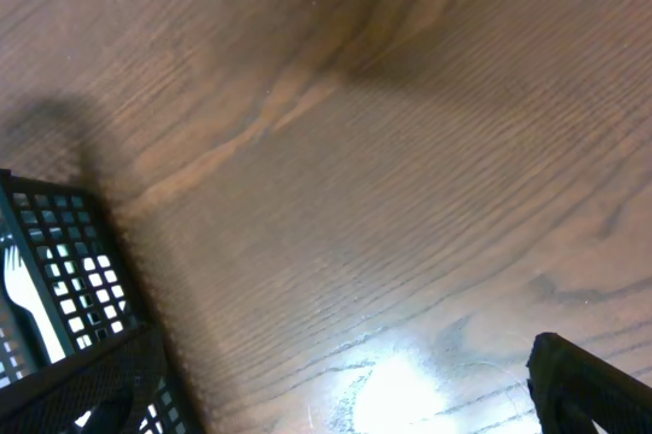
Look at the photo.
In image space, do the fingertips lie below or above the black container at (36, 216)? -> below
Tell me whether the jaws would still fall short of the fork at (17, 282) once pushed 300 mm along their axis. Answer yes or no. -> no
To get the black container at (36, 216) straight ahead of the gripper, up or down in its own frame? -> down
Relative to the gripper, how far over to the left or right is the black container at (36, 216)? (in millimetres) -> left by 195
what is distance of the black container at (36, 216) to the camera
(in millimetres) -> 246
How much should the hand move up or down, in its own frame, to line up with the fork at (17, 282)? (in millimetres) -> down by 108
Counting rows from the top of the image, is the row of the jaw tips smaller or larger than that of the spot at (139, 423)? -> smaller
